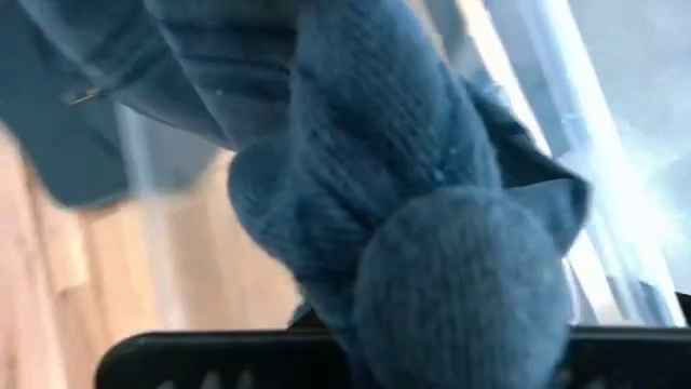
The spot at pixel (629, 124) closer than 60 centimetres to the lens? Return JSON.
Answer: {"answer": true}
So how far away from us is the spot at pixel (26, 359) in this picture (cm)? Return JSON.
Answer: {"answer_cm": 31}
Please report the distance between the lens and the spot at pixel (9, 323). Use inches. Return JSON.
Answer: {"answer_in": 13}
